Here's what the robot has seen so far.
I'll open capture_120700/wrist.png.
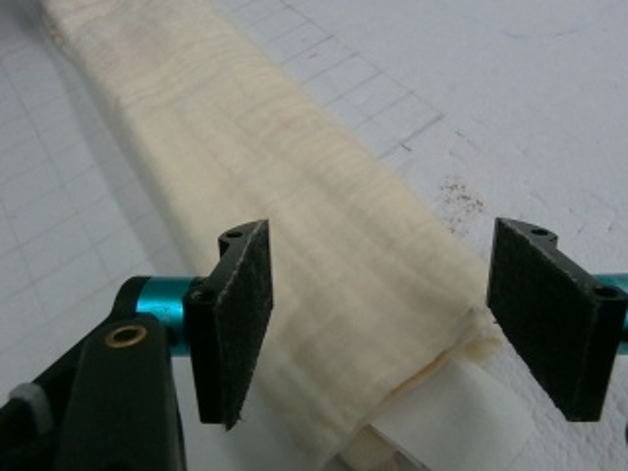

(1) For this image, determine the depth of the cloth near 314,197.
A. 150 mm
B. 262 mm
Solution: A
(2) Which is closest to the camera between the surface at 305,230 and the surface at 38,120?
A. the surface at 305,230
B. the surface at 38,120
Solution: A
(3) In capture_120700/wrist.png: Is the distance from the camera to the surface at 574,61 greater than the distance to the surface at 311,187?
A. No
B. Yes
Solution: B
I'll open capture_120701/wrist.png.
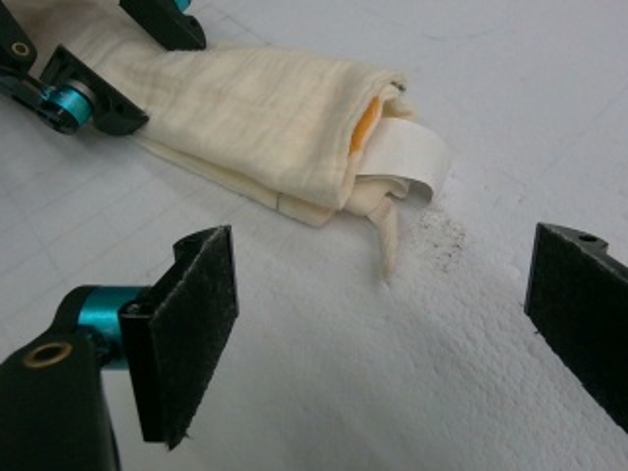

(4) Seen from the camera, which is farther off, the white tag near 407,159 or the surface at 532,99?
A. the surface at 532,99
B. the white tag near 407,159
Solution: A
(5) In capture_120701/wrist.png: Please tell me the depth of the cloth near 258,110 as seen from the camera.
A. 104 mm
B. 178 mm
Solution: B
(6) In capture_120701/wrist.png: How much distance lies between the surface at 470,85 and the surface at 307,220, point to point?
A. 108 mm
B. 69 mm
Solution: A
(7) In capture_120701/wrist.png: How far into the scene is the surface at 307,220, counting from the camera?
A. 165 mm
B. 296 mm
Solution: A
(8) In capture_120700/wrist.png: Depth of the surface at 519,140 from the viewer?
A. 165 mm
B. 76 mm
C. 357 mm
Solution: A
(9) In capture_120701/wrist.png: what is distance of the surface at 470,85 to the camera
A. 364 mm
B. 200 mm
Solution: B
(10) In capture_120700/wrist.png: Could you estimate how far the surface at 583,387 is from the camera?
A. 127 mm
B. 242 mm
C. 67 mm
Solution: C
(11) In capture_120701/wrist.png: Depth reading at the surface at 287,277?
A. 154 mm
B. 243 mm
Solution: A
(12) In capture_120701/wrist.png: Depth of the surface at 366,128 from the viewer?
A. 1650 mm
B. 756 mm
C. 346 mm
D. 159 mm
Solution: D
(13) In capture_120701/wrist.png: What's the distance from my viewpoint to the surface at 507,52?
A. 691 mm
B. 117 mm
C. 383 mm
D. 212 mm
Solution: D
